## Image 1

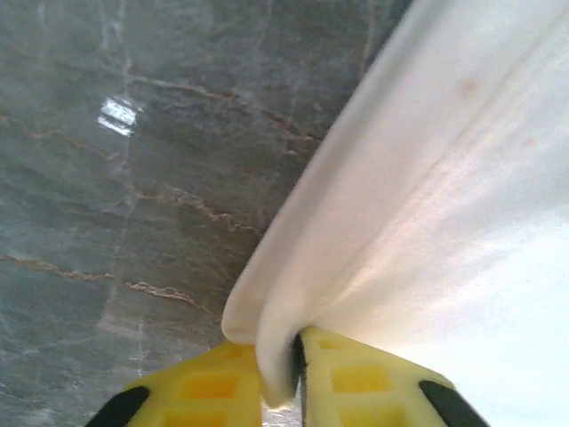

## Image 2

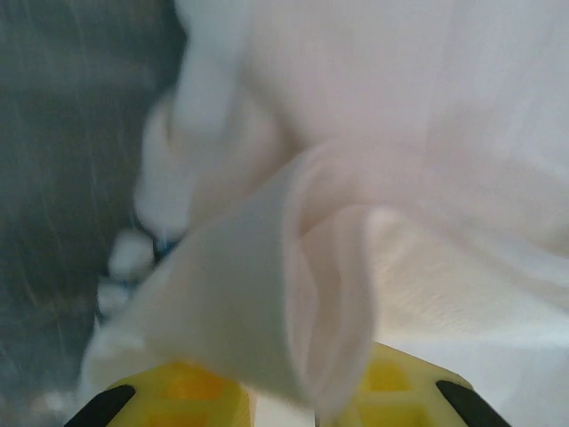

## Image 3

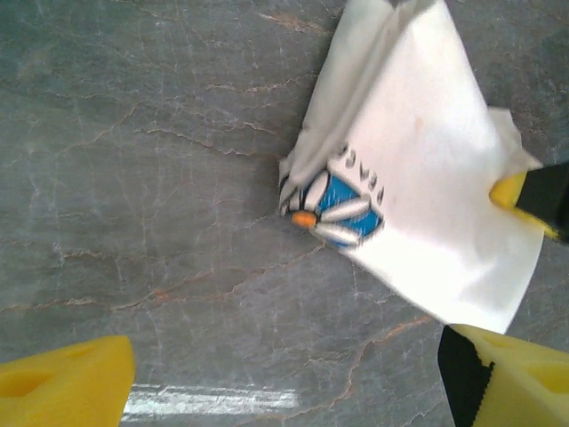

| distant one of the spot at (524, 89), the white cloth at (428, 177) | the spot at (524, 89) |
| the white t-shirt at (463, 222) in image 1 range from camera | 6.7 centimeters |
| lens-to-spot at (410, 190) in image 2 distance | 14.8 centimeters |
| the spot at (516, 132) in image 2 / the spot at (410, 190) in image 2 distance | 6.2 centimeters |
